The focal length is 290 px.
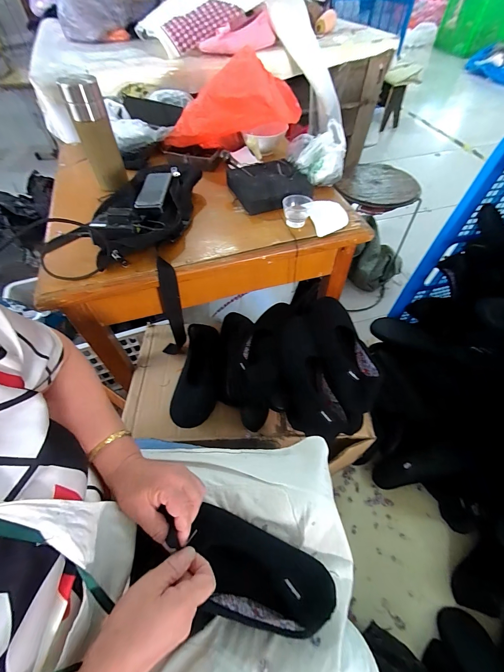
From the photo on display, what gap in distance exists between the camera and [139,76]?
0.79 m

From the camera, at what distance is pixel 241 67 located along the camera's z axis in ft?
2.07

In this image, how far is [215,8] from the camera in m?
0.77

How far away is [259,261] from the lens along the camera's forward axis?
22.08 inches

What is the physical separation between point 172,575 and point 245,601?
0.380ft

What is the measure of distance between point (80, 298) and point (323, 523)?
523mm

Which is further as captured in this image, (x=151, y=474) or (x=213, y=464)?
(x=213, y=464)

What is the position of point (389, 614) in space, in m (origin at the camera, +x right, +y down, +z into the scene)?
(0.317, 0.641, 0.678)

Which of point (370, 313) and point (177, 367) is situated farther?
point (370, 313)

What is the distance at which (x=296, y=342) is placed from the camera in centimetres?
60.5

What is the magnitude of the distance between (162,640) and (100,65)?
3.797 ft

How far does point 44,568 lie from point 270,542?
259 millimetres

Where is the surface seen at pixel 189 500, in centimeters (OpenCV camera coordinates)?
(-7.7, 20.0, 35.9)

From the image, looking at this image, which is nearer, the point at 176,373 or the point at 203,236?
the point at 203,236

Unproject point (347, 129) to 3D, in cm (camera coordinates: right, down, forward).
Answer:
(34.6, -74.6, 106.2)

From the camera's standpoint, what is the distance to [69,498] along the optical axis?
271 millimetres

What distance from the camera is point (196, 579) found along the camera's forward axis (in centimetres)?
32.6

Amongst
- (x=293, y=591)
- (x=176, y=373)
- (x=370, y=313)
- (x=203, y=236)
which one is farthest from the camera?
(x=370, y=313)

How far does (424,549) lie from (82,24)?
5.891 ft

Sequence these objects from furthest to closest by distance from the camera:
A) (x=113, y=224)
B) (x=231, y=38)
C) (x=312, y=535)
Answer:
(x=231, y=38) → (x=113, y=224) → (x=312, y=535)

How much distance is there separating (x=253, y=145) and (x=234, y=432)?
0.62 metres

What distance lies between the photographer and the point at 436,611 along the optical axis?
2.220ft

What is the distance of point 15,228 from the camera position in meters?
1.42
